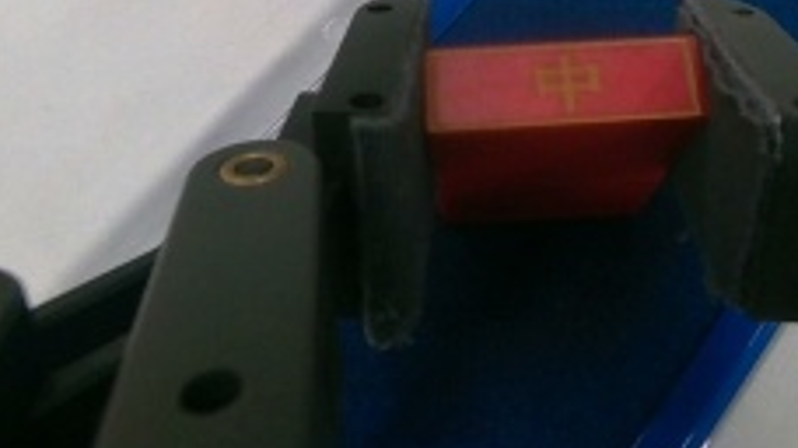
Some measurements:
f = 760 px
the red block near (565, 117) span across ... 3.4 cm
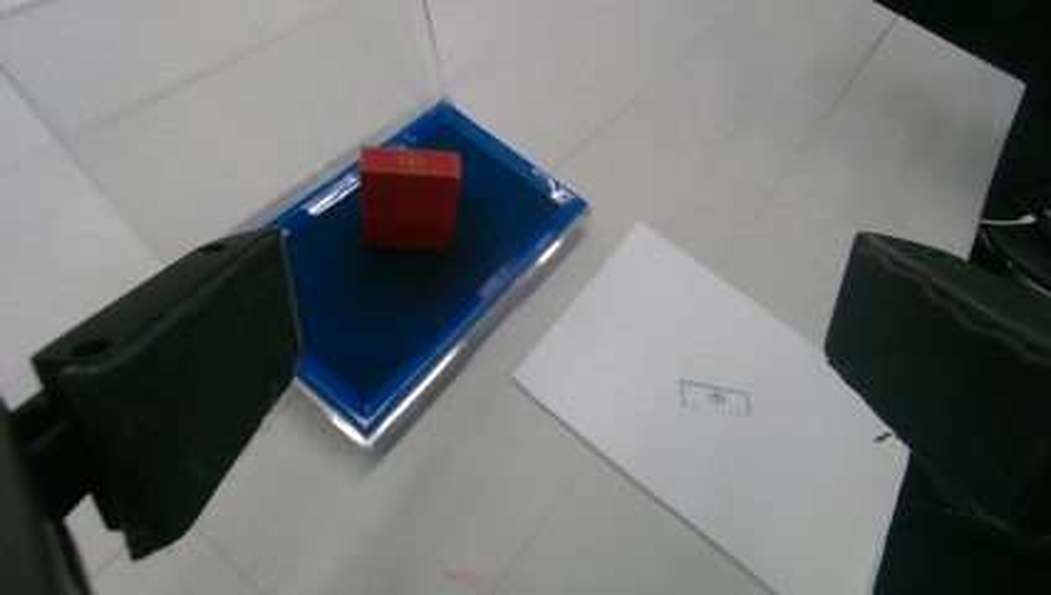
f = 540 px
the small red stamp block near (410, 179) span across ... 3.1 cm
